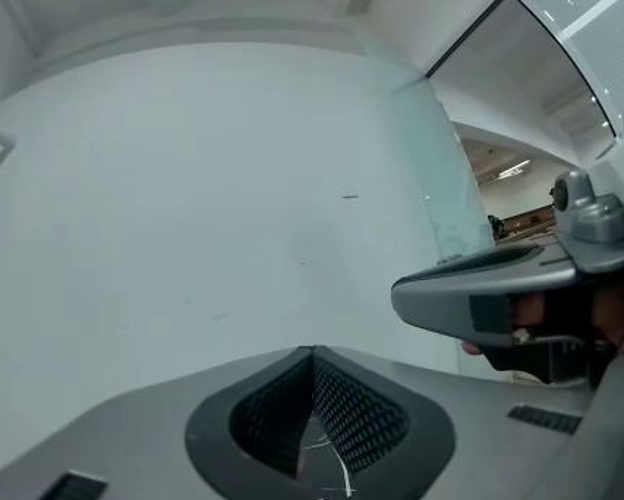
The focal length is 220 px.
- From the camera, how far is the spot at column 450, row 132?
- 132.2 cm.
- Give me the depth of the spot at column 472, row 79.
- 168.1 cm.
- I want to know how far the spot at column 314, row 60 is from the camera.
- 113.5 cm.
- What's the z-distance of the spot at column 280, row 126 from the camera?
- 99.3 cm.
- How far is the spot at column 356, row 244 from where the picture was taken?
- 100.5 cm.
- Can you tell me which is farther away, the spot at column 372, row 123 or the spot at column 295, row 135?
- The spot at column 372, row 123.
